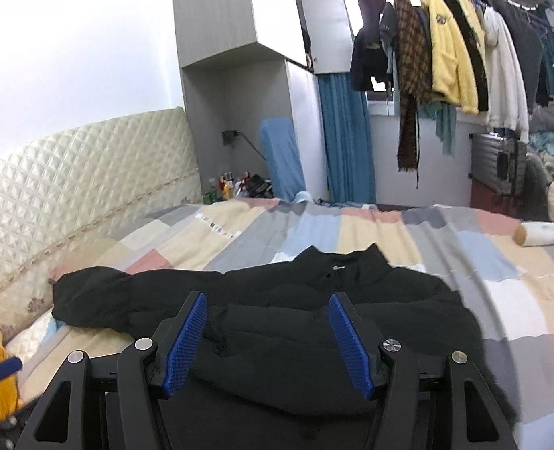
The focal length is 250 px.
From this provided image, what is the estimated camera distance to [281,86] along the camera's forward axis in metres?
1.23

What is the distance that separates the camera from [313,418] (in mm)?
221

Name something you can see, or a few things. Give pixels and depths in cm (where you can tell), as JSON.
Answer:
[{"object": "quilted cream headboard", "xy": [66, 180], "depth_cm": 58.0}, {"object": "white bottle", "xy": [543, 233]}, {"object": "large black padded jacket", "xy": [307, 349], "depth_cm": 24.4}, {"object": "patchwork bed", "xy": [508, 293]}]

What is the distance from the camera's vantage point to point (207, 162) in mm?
1294

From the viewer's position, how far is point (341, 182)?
2.06m

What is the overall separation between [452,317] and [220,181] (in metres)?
1.34

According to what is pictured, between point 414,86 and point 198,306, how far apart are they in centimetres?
114.9

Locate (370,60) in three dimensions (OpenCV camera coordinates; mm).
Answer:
(621, -1074, 1265)

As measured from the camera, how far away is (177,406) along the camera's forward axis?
24.2cm

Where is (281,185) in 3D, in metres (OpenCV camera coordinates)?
(0.022, -0.178, 1.114)

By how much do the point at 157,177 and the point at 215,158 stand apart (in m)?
0.48

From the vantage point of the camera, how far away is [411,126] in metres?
1.12

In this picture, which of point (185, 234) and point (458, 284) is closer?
point (458, 284)

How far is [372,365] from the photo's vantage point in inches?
2.63

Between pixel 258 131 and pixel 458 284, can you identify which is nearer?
pixel 458 284

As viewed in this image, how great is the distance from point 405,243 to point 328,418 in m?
0.52

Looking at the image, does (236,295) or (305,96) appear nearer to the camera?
(236,295)

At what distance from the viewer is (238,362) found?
0.25 metres
